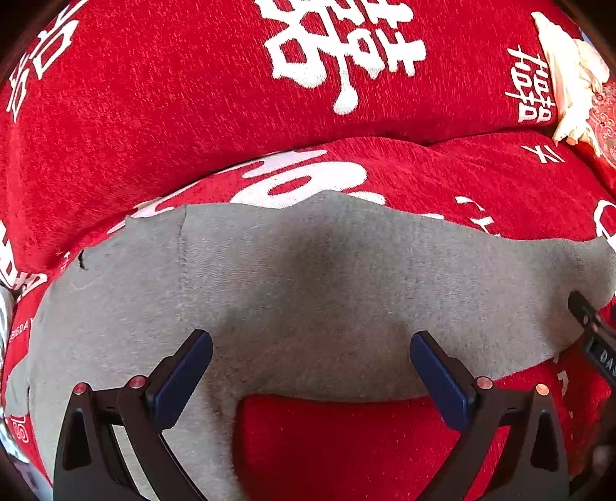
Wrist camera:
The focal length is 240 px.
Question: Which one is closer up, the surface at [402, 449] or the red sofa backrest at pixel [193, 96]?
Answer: surface at [402, 449]

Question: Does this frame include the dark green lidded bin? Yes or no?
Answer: no

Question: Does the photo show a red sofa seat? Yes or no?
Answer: yes

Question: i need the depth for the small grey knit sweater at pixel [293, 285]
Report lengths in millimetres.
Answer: 148

